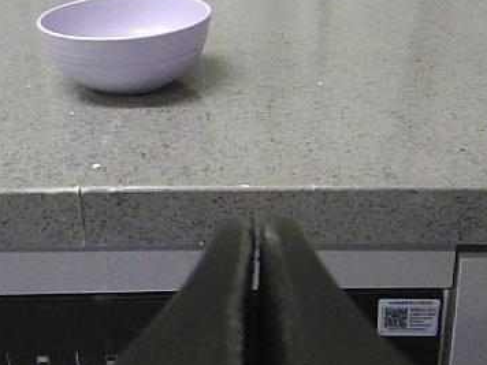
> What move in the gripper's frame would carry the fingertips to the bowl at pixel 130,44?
left 8.5 cm / down 6.3 cm / forward 35.6 cm
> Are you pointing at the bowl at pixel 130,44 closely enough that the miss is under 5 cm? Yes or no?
no
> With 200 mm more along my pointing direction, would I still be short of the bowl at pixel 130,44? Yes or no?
yes
